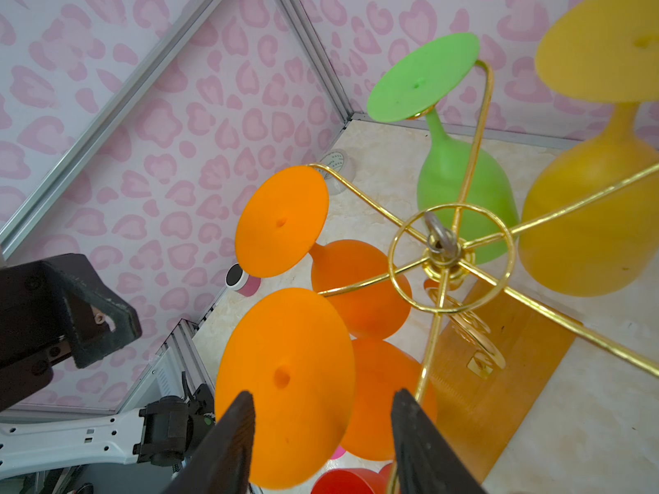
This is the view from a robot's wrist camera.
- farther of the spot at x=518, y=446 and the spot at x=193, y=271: the spot at x=193, y=271
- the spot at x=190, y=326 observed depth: 30 inches
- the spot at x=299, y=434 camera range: 4 inches
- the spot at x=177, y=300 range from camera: 29 inches
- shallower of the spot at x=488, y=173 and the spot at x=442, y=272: the spot at x=442, y=272
